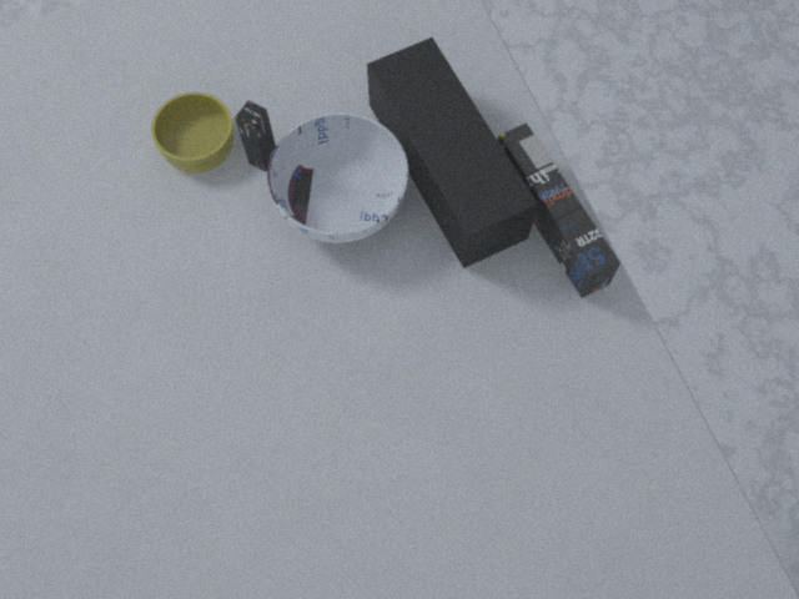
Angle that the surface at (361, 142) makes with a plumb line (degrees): 34
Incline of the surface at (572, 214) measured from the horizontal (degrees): 0
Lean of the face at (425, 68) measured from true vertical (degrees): 90
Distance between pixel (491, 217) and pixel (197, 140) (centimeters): 21.5
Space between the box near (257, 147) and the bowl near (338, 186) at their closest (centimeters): 1.0
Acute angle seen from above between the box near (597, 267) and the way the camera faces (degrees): 26
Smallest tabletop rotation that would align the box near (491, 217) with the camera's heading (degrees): 26
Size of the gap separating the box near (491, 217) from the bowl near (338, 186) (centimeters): 0.5
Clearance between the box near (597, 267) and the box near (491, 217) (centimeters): 0.8
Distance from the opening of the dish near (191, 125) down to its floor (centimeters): 1.5
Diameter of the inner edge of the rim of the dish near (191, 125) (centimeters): 5.0
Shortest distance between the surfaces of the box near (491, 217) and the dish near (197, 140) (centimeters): 9.4
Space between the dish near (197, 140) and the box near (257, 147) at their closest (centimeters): 1.4
